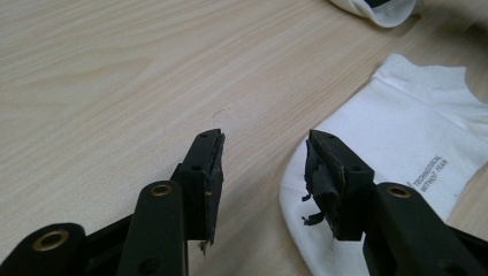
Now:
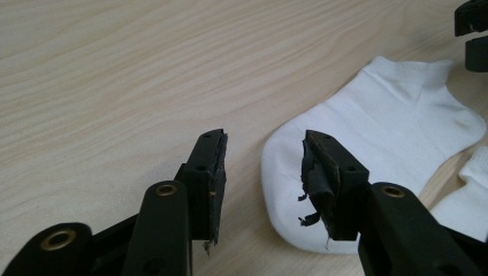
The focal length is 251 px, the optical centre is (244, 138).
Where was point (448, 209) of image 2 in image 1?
[357, 106]
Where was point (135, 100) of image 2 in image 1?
[63, 36]
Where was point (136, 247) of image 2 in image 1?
on the gripper
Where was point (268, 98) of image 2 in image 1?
[193, 30]
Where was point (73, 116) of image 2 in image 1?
[0, 49]
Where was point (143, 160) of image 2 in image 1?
[68, 80]
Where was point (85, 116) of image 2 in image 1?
[13, 49]
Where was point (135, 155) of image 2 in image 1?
[61, 77]
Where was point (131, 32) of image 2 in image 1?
out of view
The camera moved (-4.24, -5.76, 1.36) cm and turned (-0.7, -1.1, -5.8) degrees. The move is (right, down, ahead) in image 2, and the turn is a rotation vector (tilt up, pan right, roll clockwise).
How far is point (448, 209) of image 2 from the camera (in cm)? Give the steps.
Match in image 1: (357, 106)
Lens distortion: small
Without the rotation = (357, 106) rotated by (0.7, 1.1, 5.8) degrees = (366, 115)
Disparity in y = 115 - 209 = -94 px
Pixels from centre = 115 - 138 = -23 px
Depth = (focal length × move down - pixels from centre × move ahead) / disparity = (251 × (-5.76) - (-23) × 1.36) / (-94) = (-1445.76 - (-31.28)) / (-94) = -1414.48 / (-94) = 15.0 cm
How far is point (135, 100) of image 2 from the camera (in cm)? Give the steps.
Match in image 1: (63, 36)
Lens distortion: small
Without the rotation = (63, 36) rotated by (0.7, 1.1, 5.8) degrees = (80, 16)
Disparity in y = 16 - 100 = -84 px
Pixels from centre = 16 - 138 = -122 px
Depth = (focal length × move down - pixels from centre × move ahead) / disparity = (251 × (-5.76) - (-122) × 1.36) / (-84) = (-1445.76 - (-165.92)) / (-84) = -1279.84 / (-84) = 15.2 cm
